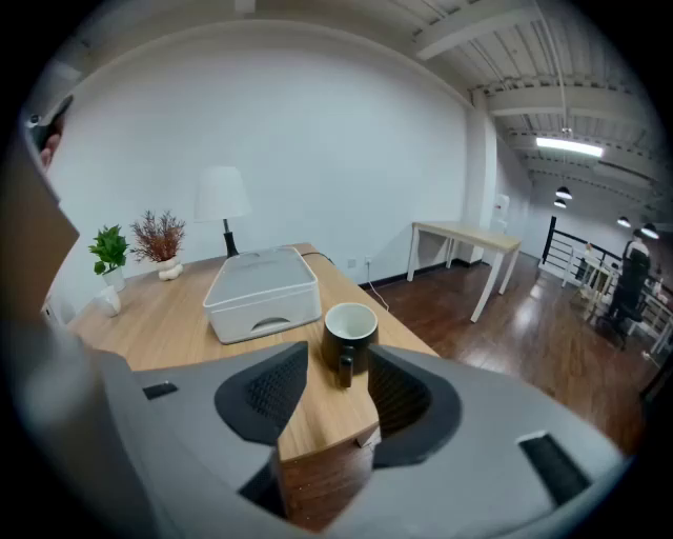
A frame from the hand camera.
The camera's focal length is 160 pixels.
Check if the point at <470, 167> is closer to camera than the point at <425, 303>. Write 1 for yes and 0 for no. 0
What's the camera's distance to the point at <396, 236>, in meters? I'd say 1.58 meters.
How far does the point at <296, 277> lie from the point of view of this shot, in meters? About 0.30 meters from the camera.
